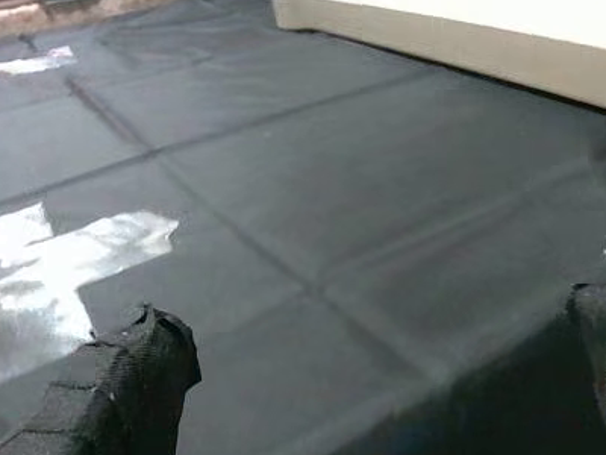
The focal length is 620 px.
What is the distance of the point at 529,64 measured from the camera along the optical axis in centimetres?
42.6

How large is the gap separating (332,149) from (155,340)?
298 millimetres

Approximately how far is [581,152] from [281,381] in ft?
0.72

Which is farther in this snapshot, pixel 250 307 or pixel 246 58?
pixel 246 58

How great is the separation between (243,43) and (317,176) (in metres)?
0.34

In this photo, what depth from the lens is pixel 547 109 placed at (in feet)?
1.29

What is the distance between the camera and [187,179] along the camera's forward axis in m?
0.37

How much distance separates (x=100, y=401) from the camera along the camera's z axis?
2.93 inches

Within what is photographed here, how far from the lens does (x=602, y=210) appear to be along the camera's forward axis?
10.77 inches

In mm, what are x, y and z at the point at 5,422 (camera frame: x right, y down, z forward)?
(-97, 64, 209)

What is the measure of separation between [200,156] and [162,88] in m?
0.17

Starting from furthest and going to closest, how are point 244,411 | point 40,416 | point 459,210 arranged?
point 459,210 → point 244,411 → point 40,416

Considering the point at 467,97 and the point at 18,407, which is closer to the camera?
the point at 18,407

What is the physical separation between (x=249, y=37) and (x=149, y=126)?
0.25 metres

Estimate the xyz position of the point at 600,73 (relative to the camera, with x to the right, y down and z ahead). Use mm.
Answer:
(180, -93, 369)

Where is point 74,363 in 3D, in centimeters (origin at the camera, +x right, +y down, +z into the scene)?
(-2.9, 1.8, 8.3)

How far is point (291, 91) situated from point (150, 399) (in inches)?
16.69

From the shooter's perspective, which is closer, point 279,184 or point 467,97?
point 279,184

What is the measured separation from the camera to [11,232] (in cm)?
33.7

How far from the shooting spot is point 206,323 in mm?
243

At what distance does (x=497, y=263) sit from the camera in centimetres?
25.2

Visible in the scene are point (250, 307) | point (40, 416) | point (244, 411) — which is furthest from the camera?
point (250, 307)

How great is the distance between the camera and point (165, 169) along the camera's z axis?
39.0 centimetres
